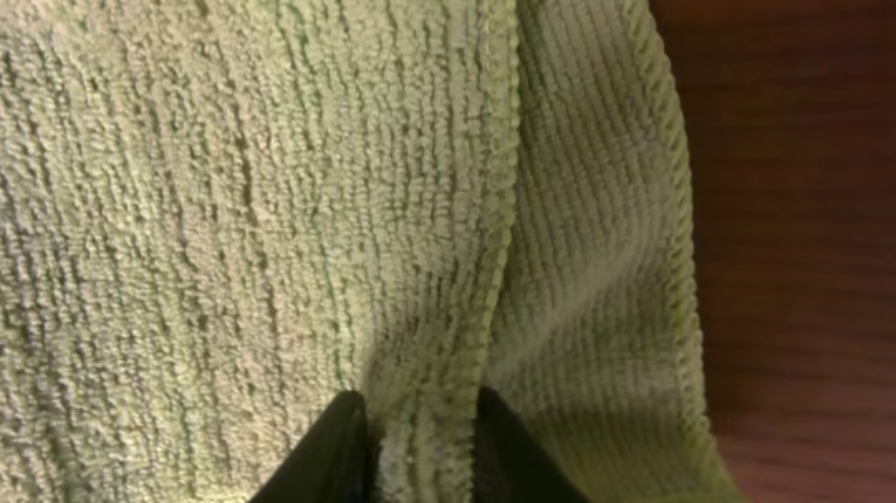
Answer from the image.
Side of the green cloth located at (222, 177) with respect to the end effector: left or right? In this image, the green cloth located at (222, 177) sits on the gripper's left.
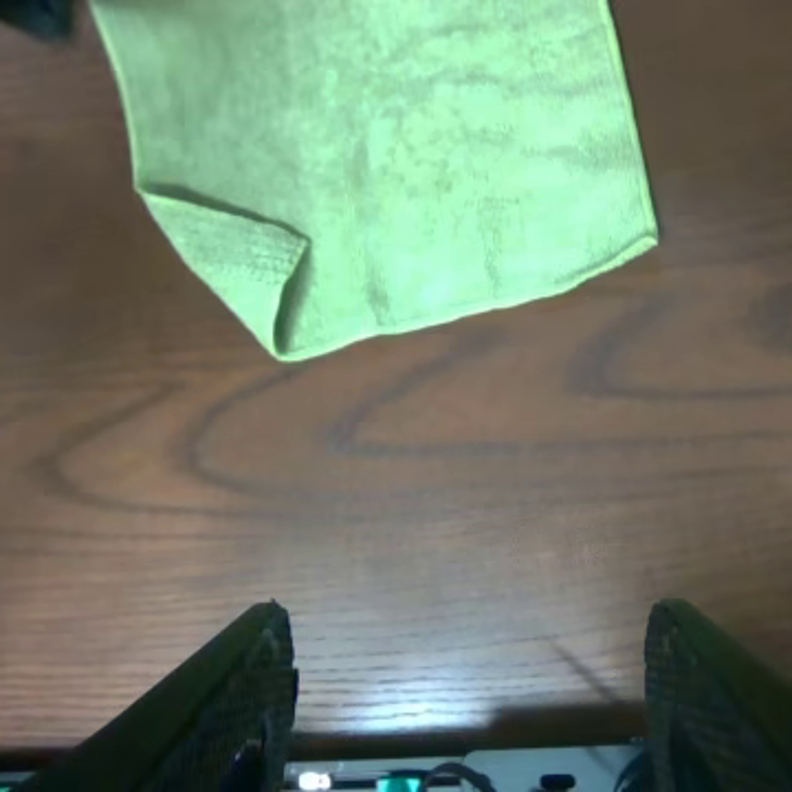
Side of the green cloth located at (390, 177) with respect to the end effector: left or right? In this image, the green cloth located at (390, 177) sits on the gripper's left.
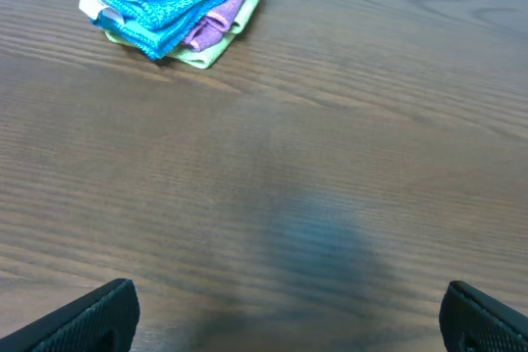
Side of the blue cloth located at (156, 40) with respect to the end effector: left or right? In this image, the blue cloth located at (156, 40) sits on the gripper's left.
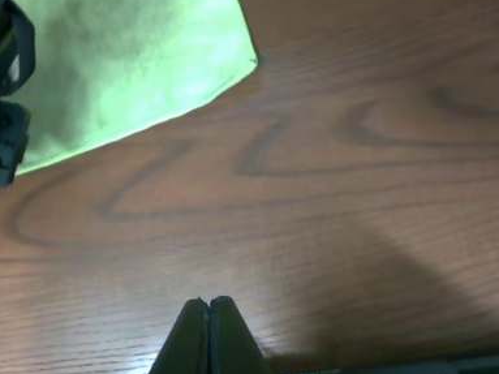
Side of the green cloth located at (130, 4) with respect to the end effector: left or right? In this image, the green cloth located at (130, 4) sits on the gripper's left.
